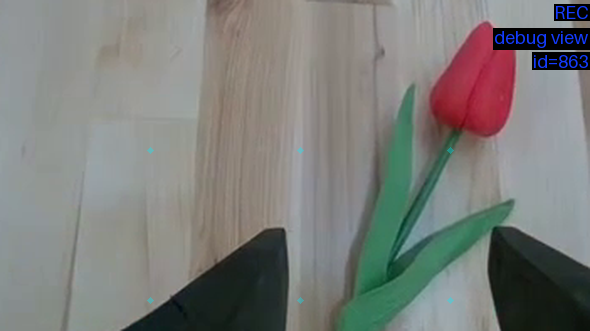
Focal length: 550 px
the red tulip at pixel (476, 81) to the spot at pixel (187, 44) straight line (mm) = 125
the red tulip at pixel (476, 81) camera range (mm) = 210
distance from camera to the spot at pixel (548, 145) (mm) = 240
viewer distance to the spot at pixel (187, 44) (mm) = 242
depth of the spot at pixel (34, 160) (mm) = 227
